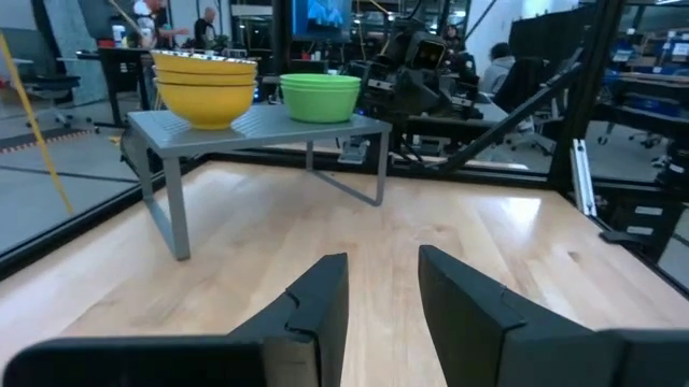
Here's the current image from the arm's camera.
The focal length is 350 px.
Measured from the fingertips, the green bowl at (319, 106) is 39.1 centimetres away.
